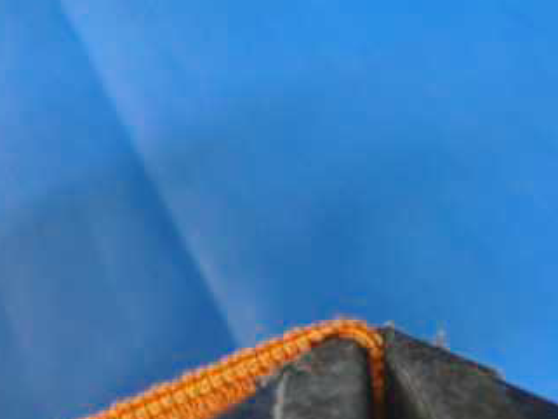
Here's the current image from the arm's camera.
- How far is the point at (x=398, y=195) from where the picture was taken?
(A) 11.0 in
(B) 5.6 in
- A
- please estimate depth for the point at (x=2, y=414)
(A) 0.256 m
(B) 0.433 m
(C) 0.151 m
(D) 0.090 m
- A
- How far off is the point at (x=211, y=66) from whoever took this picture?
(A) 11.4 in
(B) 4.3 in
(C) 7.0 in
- A
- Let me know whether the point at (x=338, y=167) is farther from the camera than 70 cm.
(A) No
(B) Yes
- A
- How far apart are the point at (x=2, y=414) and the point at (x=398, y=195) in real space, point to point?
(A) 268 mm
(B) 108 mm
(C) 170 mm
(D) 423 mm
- B
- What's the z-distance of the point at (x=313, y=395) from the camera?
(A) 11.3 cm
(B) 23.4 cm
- A
